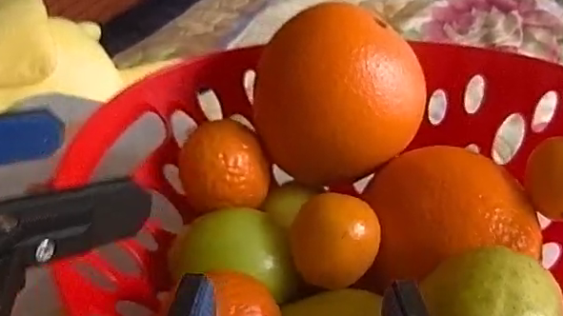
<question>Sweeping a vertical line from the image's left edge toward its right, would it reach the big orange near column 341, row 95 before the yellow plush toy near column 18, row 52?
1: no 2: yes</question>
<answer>1</answer>
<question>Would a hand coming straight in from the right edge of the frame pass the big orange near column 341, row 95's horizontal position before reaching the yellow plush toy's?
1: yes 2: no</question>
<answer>1</answer>
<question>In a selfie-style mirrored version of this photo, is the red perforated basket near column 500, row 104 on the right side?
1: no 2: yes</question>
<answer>1</answer>
